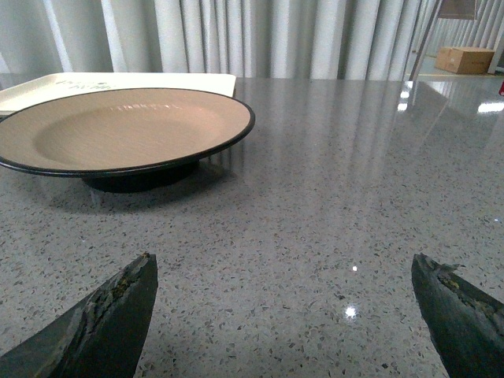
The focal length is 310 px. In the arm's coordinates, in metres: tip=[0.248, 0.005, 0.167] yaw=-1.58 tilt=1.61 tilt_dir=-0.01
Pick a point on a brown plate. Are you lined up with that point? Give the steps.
Brown plate: pixel (118, 131)
Spot straight below the gripper: below the picture
Gap right in the picture ≈ -0.153 m
Gap up in the picture ≈ 0.247 m
Picture right, in the arm's axes = (cos(yaw), sin(yaw)) = (cos(-1.58), sin(-1.58)) = (-0.009, -1.000)
Picture up, in the arm's axes = (-sin(yaw), cos(yaw)) = (1.000, -0.009)
Move = gap right · picture right + gap up · picture up = -0.153 · (-0.009, -1.000) + 0.247 · (1.000, -0.009) = (0.248, 0.151) m
New position = tip + move = (0.248, 0.005) + (0.248, 0.151) = (0.496, 0.156) m
Length of the move = √(0.248² + 0.151²) = 0.290 m
Lined up (within 0.02 m)? 0.290 ≥ 0.02, so no
